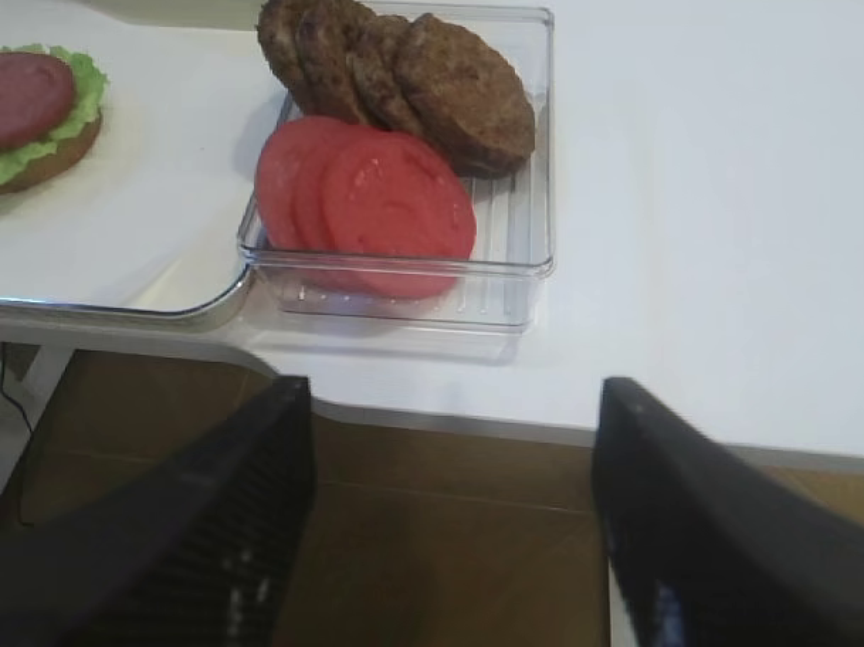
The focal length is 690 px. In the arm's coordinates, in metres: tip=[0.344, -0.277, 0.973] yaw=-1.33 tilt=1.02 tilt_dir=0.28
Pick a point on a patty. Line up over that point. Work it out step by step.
Patty: pixel (464, 92)
Spot straight below the gripper: (478, 620)
Offset right in the image ≈ -0.002 m
Offset up in the image ≈ 0.246 m
Image right, in the arm's axes = (cos(yaw), sin(yaw)) = (cos(-1.33), sin(-1.33)) = (0.238, -0.971)
Image up, in the arm's axes = (-sin(yaw), cos(yaw)) = (0.971, 0.238)
Move = offset right * image right + offset up * image up = -0.002 * (0.238, -0.971) + 0.246 * (0.971, 0.238) = (0.238, 0.060) m
New position = tip + move = (0.344, -0.277) + (0.238, 0.060) = (0.582, -0.217) m
Distance to move = sqrt(0.238^2 + 0.060^2) = 0.245 m
Lined up before moving (within 0.02 m)? 0.245 >= 0.02, so no
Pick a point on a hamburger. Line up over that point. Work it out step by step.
Hamburger: pixel (51, 87)
Spot straight below the gripper: (478, 620)
Offset right in the image ≈ -0.226 m
Offset up in the image ≈ 0.259 m
Image right, in the arm's axes = (cos(yaw), sin(yaw)) = (cos(-1.33), sin(-1.33)) = (0.238, -0.971)
Image up, in the arm's axes = (-sin(yaw), cos(yaw)) = (0.971, 0.238)
Move = offset right * image right + offset up * image up = -0.226 * (0.238, -0.971) + 0.259 * (0.971, 0.238) = (0.198, 0.281) m
New position = tip + move = (0.344, -0.277) + (0.198, 0.281) = (0.542, 0.004) m
Distance to move = sqrt(0.198^2 + 0.281^2) = 0.344 m
Lined up before moving (within 0.02 m)? 0.344 >= 0.02, so no
